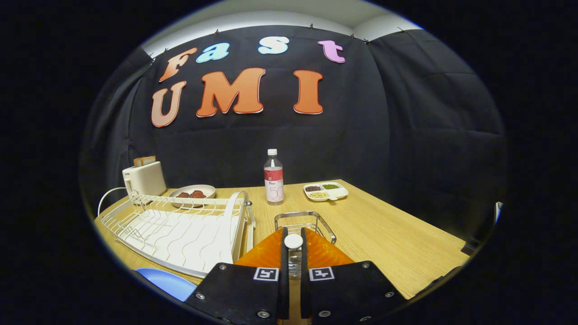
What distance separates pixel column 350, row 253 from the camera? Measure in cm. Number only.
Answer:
21.3
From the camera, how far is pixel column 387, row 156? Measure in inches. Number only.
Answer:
28.9
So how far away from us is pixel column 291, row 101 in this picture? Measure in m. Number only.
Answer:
0.659
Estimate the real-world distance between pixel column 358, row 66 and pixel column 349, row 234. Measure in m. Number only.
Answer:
1.010
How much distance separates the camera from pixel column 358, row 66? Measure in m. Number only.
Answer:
0.636
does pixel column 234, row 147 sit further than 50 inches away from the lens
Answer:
no
